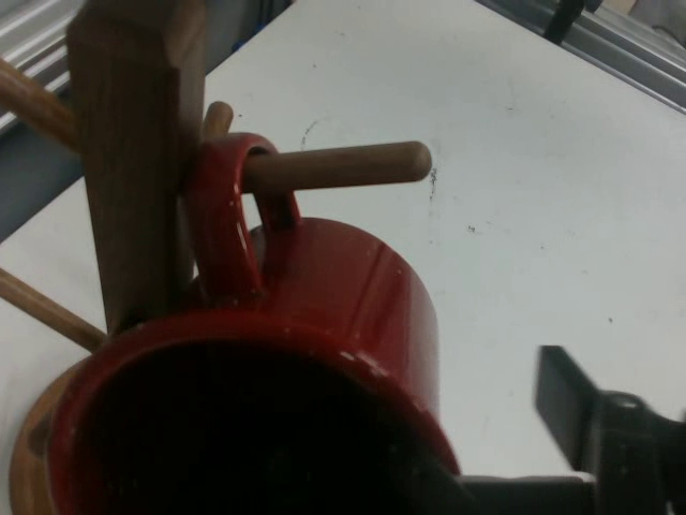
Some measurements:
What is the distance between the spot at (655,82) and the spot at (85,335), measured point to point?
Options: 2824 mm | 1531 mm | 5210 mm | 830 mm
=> 830 mm
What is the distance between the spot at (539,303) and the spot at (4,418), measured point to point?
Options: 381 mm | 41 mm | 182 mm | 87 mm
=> 381 mm
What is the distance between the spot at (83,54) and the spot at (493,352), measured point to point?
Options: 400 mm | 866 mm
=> 400 mm
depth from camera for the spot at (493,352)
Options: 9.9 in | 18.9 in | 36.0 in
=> 18.9 in
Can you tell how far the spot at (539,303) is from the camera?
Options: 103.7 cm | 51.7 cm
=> 51.7 cm
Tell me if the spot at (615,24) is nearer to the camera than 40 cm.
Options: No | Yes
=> No
